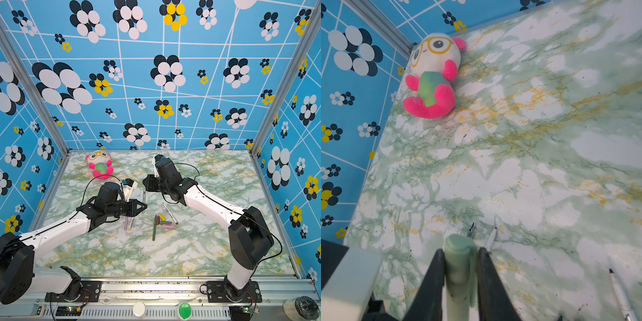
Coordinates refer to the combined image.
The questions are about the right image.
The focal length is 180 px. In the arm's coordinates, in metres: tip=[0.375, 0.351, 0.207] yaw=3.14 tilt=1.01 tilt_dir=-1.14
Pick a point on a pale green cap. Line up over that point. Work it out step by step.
Pale green cap: pixel (458, 246)
Going straight down, the gripper lands at: (457, 257)
Error right in the image ≈ 0.008 m
Error up in the image ≈ 0.006 m
Image right, in the arm's axes = (cos(yaw), sin(yaw)) = (cos(3.14), sin(3.14)) = (-1.000, 0.002)
Image up, in the arm's axes = (-sin(yaw), cos(yaw)) = (-0.002, -1.000)
Move = error right × image right + error up × image up = 0.008 × (-1.000, 0.002) + 0.006 × (-0.002, -1.000) = (-0.008, -0.006) m
Target = tip + move = (0.375, 0.351) + (-0.008, -0.006) = (0.367, 0.345) m
Length of the move = √((-0.008)² + (-0.006)²) = 0.010 m
Lined up before moving (within 0.02 m)? 0.010 < 0.02, so yes
